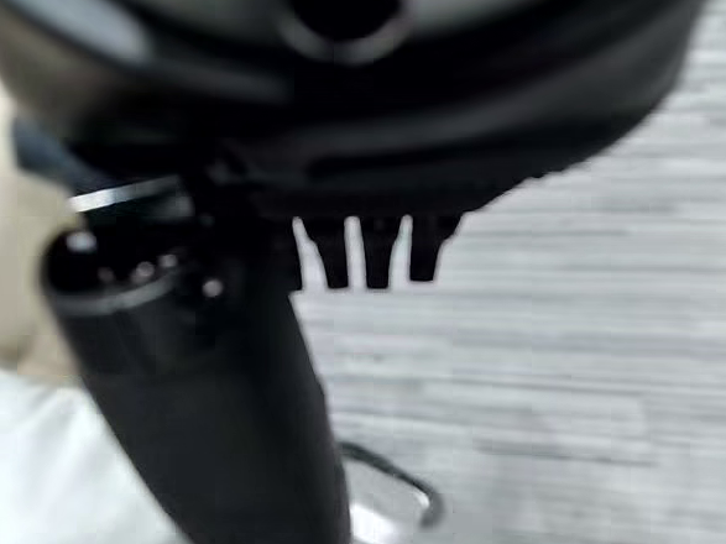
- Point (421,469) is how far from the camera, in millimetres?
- 565 mm, roughly.
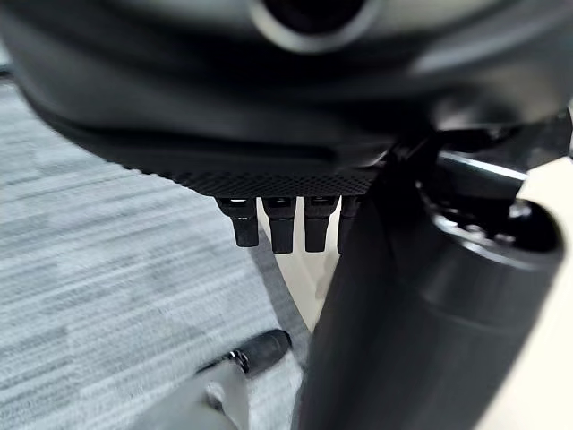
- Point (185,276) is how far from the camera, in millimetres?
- 628 mm, roughly.
